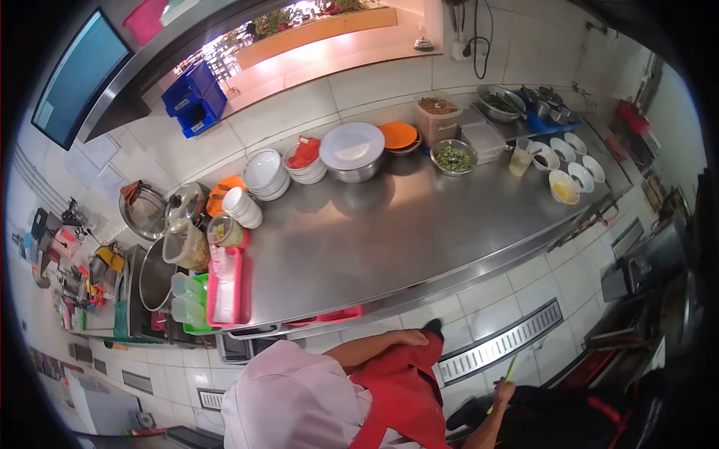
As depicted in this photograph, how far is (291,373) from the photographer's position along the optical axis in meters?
0.18

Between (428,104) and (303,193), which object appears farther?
(303,193)

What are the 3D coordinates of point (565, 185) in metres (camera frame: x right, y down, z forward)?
(0.788, -0.158, 0.621)

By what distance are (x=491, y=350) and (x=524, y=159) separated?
116.8 cm

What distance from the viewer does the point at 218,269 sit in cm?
66.1

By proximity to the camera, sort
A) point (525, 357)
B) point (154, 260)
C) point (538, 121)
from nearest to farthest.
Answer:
point (538, 121)
point (154, 260)
point (525, 357)

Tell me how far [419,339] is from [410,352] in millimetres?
94

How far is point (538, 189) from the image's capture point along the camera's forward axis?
710 mm

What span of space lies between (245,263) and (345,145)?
1.820ft

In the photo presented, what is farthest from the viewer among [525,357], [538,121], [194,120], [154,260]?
[525,357]

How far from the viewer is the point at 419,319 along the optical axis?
4.433ft

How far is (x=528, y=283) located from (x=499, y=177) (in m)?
1.02

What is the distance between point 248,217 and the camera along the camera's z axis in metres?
0.73

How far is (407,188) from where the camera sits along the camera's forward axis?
80.2 centimetres

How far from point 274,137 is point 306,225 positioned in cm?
37.3

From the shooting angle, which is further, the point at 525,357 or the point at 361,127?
the point at 525,357

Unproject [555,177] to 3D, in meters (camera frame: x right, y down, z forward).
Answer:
(0.751, -0.189, 0.644)

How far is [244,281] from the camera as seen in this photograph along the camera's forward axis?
2.400 ft

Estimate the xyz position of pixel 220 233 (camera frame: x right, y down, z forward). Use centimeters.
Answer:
(-52.0, 2.4, 73.5)

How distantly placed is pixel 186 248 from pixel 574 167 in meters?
1.56

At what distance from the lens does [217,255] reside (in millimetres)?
649

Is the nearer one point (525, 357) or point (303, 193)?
point (303, 193)

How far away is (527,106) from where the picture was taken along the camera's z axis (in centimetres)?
74.4
